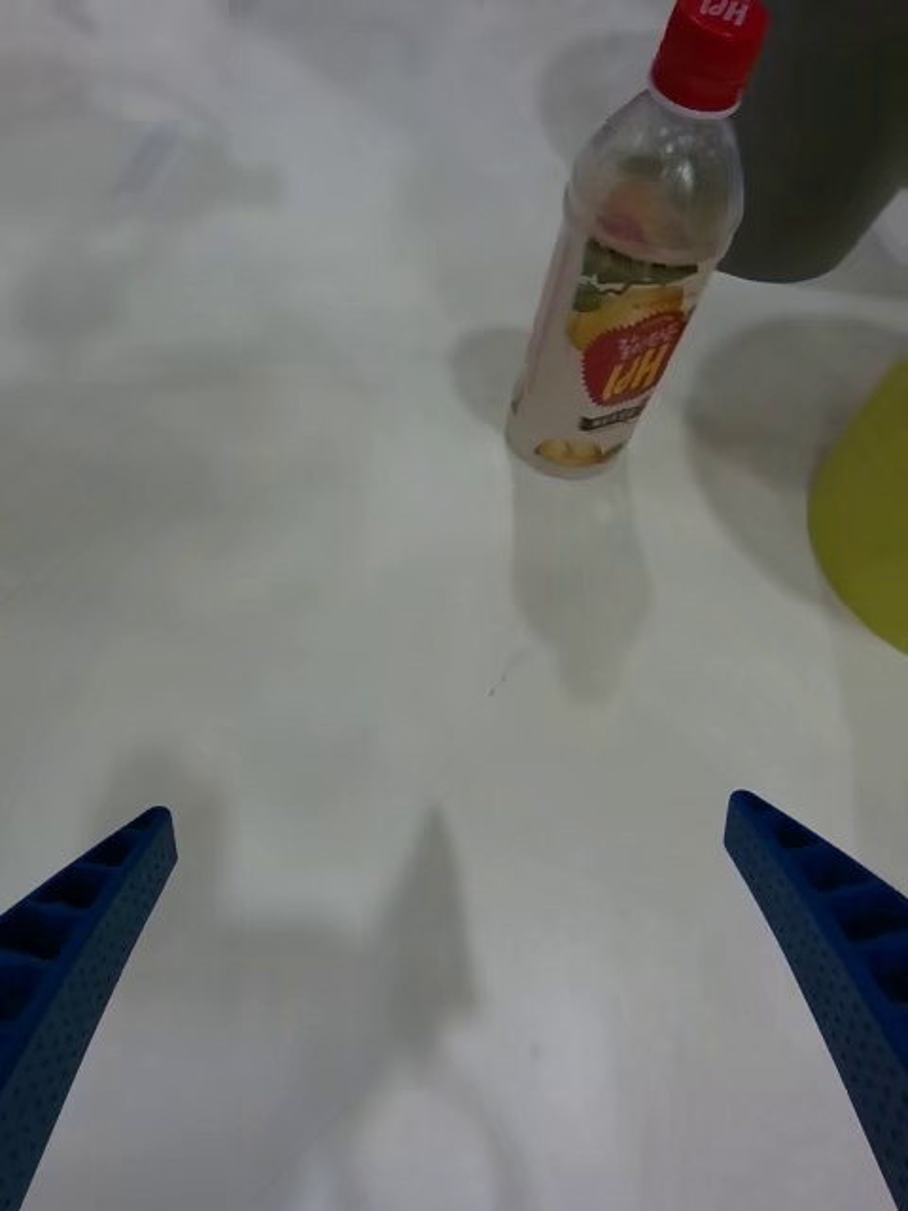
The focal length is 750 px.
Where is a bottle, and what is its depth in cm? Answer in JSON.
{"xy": [625, 282], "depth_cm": 28.4}
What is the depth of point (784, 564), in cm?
39.4
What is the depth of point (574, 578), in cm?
37.6
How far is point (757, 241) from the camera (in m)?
0.462
